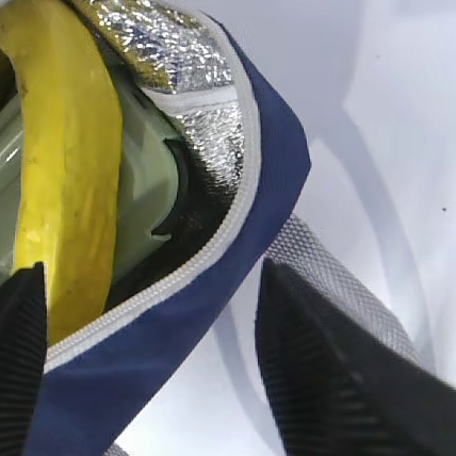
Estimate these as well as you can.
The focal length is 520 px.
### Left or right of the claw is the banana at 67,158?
Left.

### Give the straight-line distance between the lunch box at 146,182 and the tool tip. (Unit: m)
Approx. 0.106 metres.

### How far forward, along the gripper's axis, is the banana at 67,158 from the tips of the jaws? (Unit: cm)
Approx. 8.6 centimetres.

